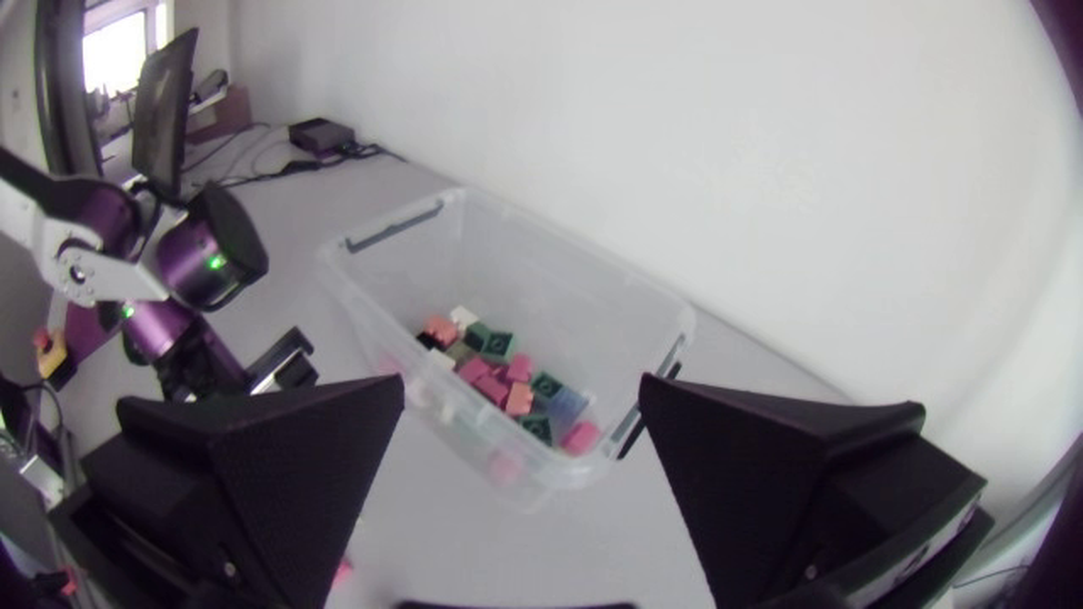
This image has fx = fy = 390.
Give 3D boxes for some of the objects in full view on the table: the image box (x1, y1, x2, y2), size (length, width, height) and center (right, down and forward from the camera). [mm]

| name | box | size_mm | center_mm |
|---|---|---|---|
| clear plastic bin | [320, 188, 694, 511] | [289, 200, 178] | [-53, 49, 348] |

